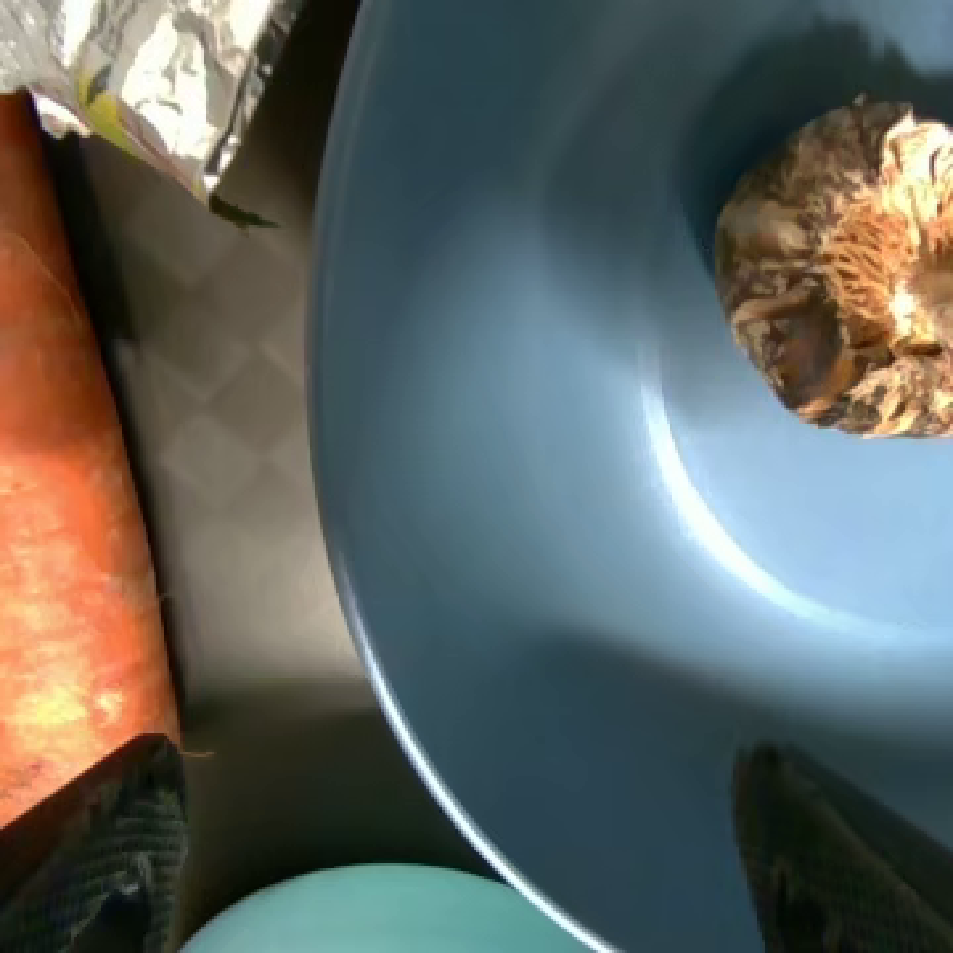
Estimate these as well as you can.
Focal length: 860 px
Query: Someone who gets it wrong says the orange carrot is on which side of the gripper in the camera view, right or left?
Result: right
Query: Should a stitched panorama frame go on the left or right edge to reveal more space on the side of the gripper opposite the orange carrot?
Result: right
Query: If the photo were flipped horizontally, which side would the bowl @ [663, 578] be on, left or right?
Result: left
